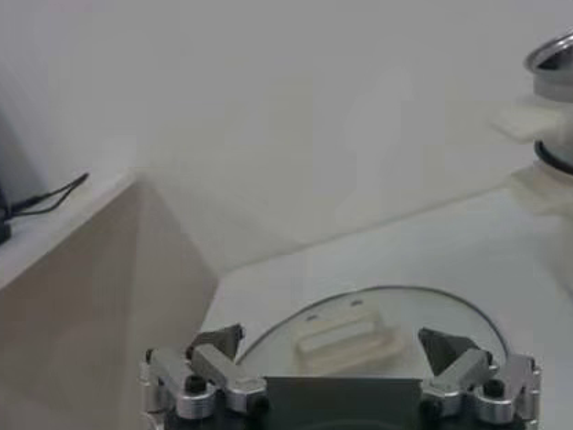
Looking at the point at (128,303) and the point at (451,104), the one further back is the point at (128,303).
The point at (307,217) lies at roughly 0.694 meters from the camera.
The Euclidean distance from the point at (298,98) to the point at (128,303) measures 0.436 meters.
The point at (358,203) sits 0.681 meters from the camera.
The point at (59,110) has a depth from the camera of 0.668 meters.
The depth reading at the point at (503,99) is 0.611 meters.
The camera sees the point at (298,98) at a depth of 0.635 meters.
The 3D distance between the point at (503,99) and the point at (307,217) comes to 0.324 meters.
